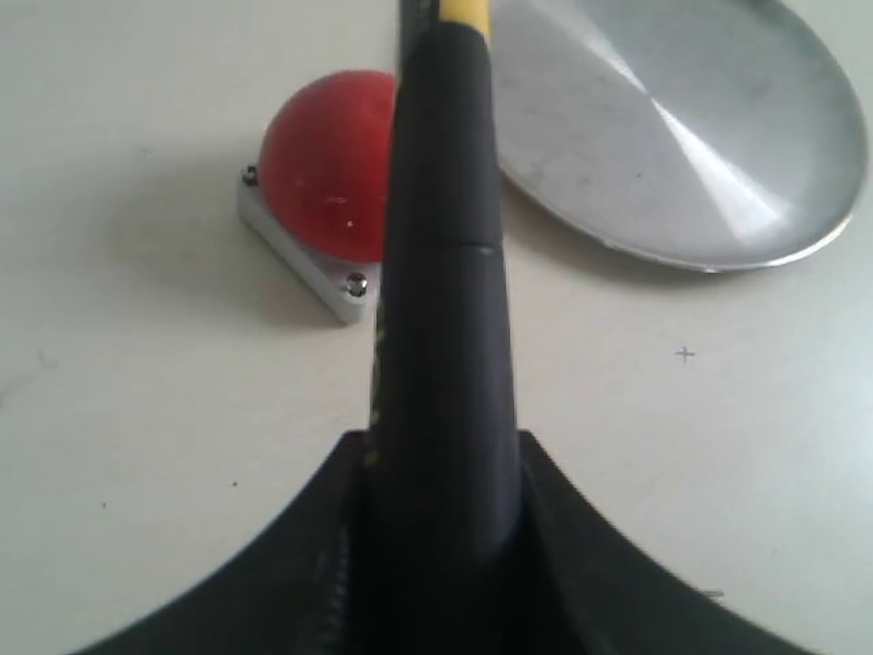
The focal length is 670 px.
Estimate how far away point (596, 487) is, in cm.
29.2
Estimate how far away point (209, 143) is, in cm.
33.9
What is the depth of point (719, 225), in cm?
37.0
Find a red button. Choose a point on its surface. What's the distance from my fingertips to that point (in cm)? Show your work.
Where the fingertips would meet: pixel (443, 476), depth: about 12.0 cm
Red button: pixel (322, 163), depth: about 26.4 cm
Ahead = object depth - fingertip depth = 26.4 - 12.0 = 14.4 cm
Right of the fingertips: about -4.6 cm
Down from the fingertips: about -8.5 cm
Total distance = sqrt(ahead^2 + right^2 + down^2) = sqrt(14.4^2 + (-4.6)^2 + (-8.5)^2) = 17.3 cm
